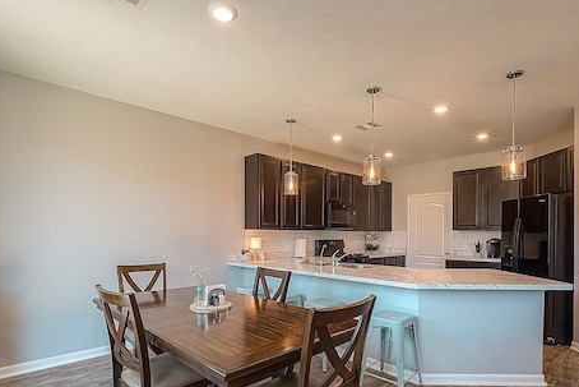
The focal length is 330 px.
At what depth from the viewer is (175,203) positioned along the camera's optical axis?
13.3 ft

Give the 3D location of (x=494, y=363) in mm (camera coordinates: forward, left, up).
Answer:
(2792, -1770, -1471)

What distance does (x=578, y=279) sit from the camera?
3617 millimetres

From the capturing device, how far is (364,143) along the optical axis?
17.5 ft

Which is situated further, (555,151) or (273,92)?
(555,151)

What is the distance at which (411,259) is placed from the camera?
22.4 feet

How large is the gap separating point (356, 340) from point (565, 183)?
4.03 meters

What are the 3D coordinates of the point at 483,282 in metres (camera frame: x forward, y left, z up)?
(2.68, -1.59, -0.74)

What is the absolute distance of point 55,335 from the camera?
10.3 feet

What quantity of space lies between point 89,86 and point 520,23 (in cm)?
362

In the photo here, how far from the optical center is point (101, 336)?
3.41 meters

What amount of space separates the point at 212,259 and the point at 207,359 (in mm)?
2966

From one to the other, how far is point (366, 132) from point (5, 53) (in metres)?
3.91

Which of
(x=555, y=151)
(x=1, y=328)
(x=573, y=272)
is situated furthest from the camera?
(x=555, y=151)

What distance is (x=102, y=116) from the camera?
3.57m

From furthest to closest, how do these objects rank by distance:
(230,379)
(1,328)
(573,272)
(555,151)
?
(555,151) → (573,272) → (1,328) → (230,379)

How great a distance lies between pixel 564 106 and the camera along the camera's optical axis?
3712 mm

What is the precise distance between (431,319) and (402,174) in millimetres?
4660

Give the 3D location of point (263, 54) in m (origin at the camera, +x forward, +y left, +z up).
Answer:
(2.70, 0.20, 1.09)

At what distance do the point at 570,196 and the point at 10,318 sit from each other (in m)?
5.99

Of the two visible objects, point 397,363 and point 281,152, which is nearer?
point 397,363

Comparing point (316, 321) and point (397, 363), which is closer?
point (316, 321)

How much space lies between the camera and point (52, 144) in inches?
128
